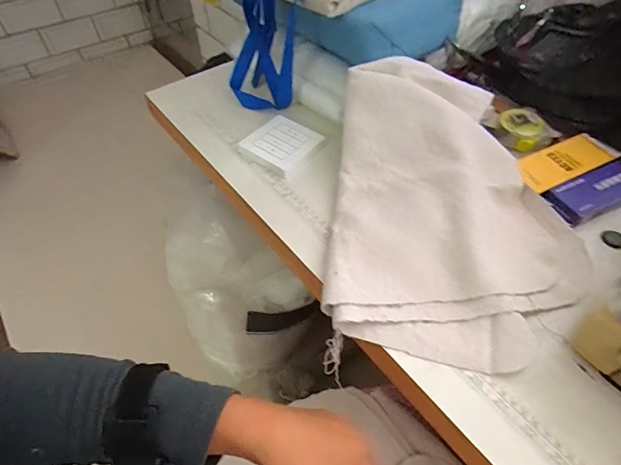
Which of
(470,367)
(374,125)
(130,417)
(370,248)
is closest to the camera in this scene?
(130,417)

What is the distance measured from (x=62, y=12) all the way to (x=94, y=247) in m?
1.271

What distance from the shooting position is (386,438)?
437 millimetres

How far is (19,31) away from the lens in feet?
6.461

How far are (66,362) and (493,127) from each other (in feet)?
1.852

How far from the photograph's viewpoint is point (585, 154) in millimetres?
484

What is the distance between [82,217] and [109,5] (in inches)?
49.12

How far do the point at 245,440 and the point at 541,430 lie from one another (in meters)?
0.234

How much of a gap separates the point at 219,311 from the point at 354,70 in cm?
58.9

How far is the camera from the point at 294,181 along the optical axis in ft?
1.605

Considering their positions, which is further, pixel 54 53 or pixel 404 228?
pixel 54 53

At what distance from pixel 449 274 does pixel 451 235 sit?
0.139ft

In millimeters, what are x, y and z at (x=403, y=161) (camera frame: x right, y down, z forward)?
(106, -80, 444)

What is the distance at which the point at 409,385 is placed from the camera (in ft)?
1.148

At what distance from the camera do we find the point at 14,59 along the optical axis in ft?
6.667

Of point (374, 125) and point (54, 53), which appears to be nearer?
point (374, 125)

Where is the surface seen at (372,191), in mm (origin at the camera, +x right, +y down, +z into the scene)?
(71, -47, 446)

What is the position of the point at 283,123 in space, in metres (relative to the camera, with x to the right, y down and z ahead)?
(-0.037, -0.152, 0.543)

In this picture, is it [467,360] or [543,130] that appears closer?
[467,360]

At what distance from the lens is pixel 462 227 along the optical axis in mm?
401

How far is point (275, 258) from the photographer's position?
68.0 cm

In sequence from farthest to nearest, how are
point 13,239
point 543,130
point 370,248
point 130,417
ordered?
point 13,239 > point 543,130 > point 370,248 > point 130,417

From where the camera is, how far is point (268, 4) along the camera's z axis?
1.706ft
